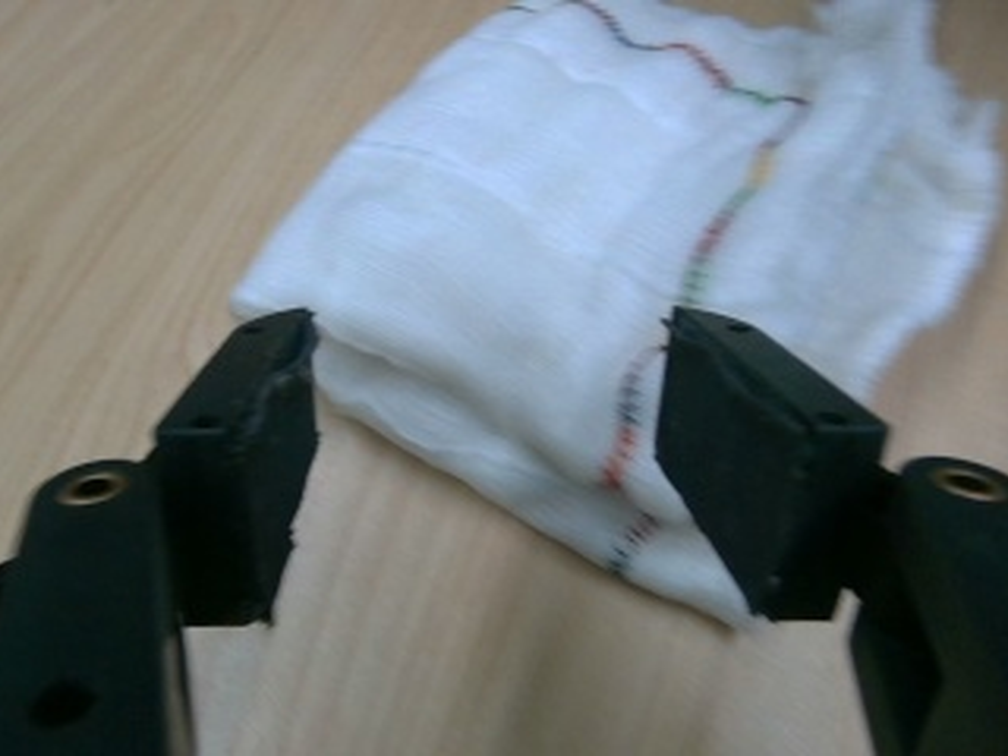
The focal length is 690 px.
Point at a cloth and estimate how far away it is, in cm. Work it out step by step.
Pixel: (596, 237)
Endpoints: (423, 70), (885, 364)
Apparent size = √((885 − 423)² + (364 − 70)²) = 548 px
True size ≈ 12.9 cm
Distance from the camera = focal length × true size / apparent size = 690 × 12.9 / 548 = 16.2 cm
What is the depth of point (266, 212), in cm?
20.9
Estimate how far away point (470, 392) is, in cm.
14.9
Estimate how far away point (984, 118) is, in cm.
18.5
